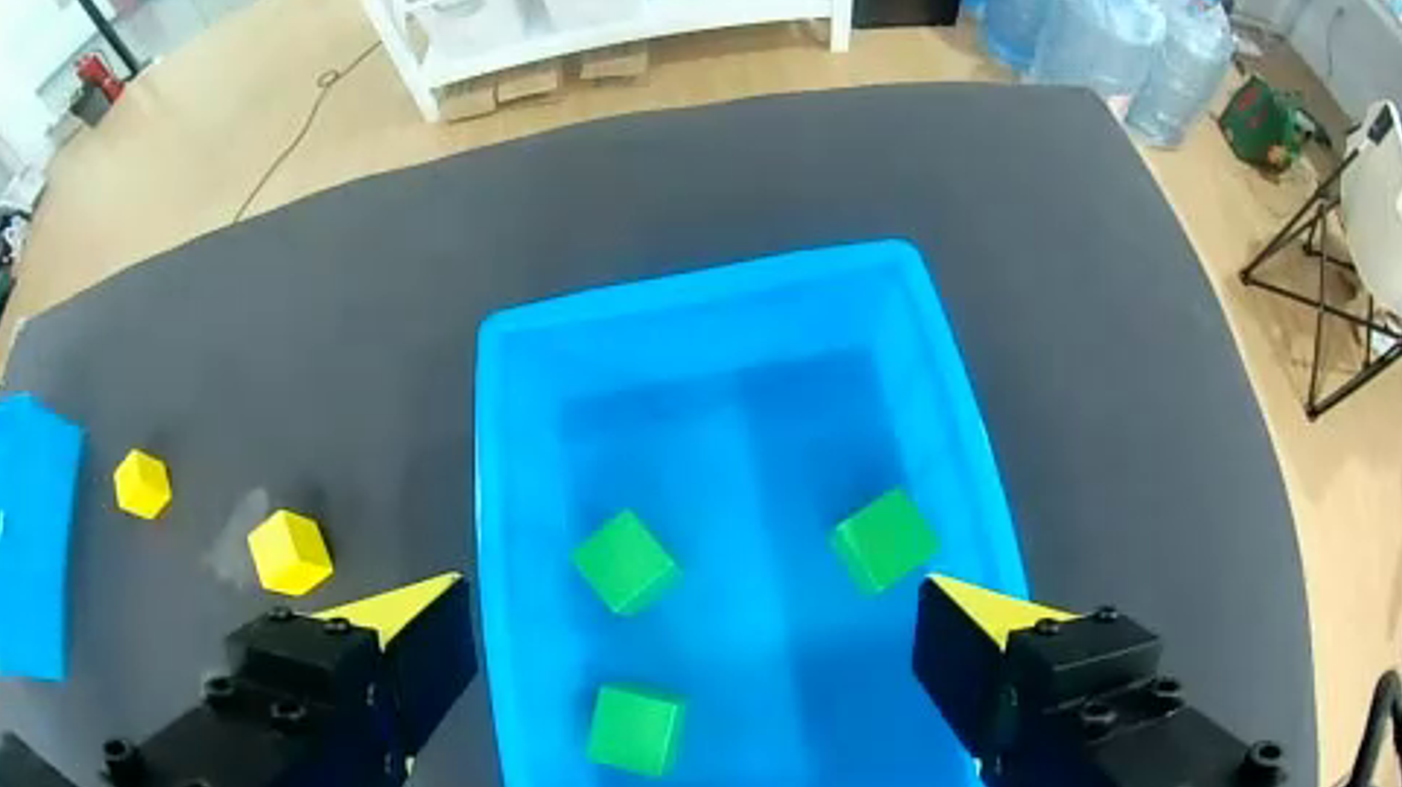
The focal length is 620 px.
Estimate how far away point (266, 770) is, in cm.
4.3
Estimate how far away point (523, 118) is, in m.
1.421
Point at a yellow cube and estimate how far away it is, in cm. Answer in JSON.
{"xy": [292, 558], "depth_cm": 23.2}
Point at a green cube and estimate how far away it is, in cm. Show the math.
Pixel: (887, 537)
Endpoints: (846, 568), (921, 517)
Span in the image = √((921 − 846)² + (568 − 517)²) = 91 px
Physical span ≈ 3.3 cm
Distance from the camera = focal length × physical span ÷ span in the image = 620 × 3.3 ÷ 91 = 22.5 cm
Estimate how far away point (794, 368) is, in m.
0.274
